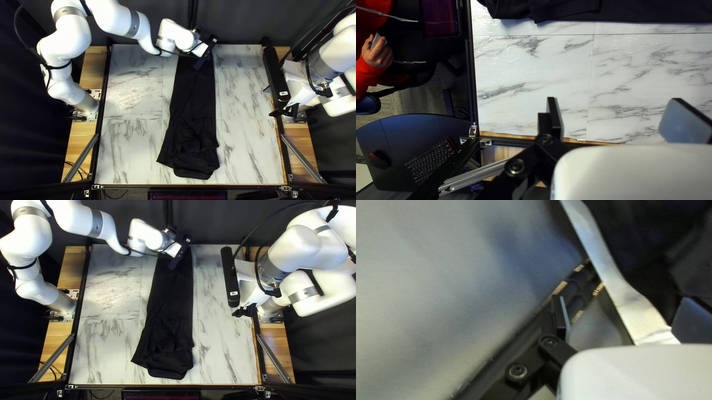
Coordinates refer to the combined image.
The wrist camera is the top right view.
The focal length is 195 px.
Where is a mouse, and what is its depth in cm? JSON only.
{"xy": [378, 160], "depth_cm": 92.1}
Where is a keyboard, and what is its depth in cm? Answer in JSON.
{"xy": [430, 159], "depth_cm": 86.3}
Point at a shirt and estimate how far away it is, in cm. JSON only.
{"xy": [563, 9], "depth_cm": 44.8}
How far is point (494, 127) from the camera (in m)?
0.57
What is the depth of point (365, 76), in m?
0.71
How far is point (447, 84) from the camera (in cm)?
151.3
